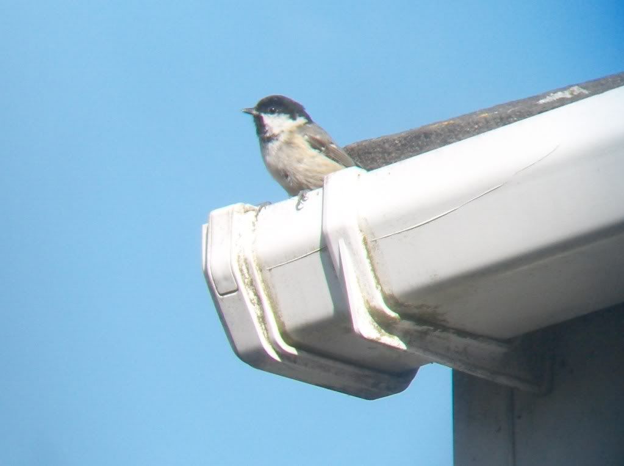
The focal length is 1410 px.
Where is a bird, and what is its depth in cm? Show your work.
Position in the image: (294, 145)
Edge pixels: (260, 100), (322, 186)
Size in pixels = sqrt((322 - 260)^2 + (186 - 100)^2) = 106 px
Actual size: about 5.3 cm
Distance = focal length * actual size / size in pixels = 1410 * 5.3 / 106 = 70.5 cm
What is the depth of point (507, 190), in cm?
39.8
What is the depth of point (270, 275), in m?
0.424
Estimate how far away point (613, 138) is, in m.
0.391
